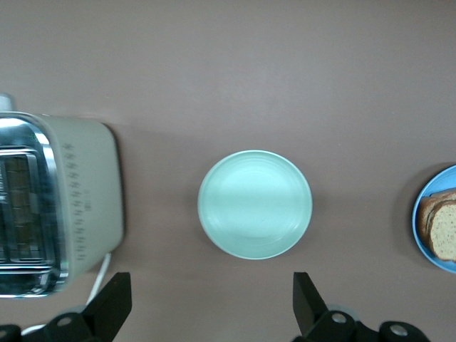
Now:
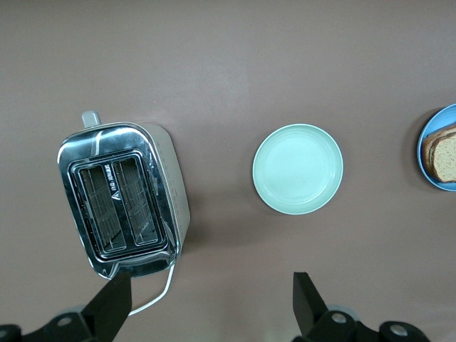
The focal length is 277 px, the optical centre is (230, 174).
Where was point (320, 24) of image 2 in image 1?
[311, 36]
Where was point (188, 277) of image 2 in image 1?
hidden
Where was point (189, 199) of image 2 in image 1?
[127, 214]
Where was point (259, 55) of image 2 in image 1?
[232, 62]
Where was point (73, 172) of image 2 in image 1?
out of view
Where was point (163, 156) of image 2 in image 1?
[74, 161]
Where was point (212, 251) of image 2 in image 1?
[144, 277]
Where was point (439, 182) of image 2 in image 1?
[436, 257]
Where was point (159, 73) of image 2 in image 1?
[116, 65]
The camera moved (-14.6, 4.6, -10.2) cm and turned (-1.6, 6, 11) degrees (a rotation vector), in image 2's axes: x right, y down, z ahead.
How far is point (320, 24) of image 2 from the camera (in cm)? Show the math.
In image 1: (311, 36)
Lens distortion: small
With the camera's turn undone = (311, 36) rotated by (1.6, -6, -11) degrees = (253, 19)
Disparity in x = 253 - 320 = -67 px
Pixels from centre = 253 - 230 = 23 px
Depth = (focal length * move right - pixels from centre * move ahead) / disparity = (277 * (-14.6) - 23 * (-10.2)) / (-67) = (-4044.2 - (-234.6)) / (-67) = -3809.6 / (-67) = 56.9 cm
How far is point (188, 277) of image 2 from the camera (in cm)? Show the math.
In image 1: hidden, so can't triangulate
Estimated depth ~ 64.9 cm
